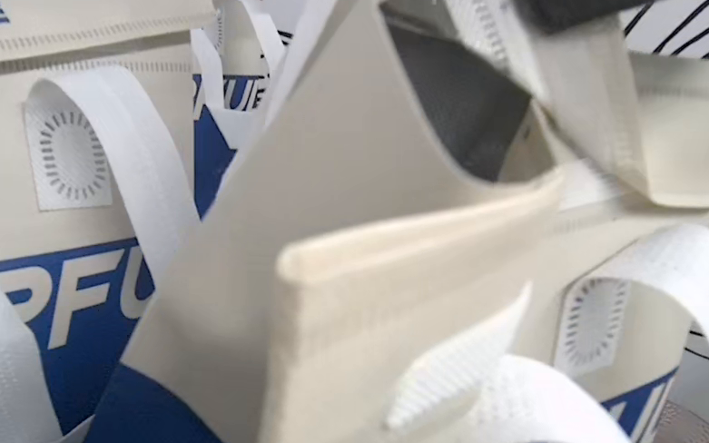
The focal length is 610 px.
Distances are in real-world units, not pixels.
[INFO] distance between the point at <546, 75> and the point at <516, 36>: 1 cm
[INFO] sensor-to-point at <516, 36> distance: 14 cm
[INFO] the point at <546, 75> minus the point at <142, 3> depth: -7 cm
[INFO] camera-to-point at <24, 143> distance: 19 cm
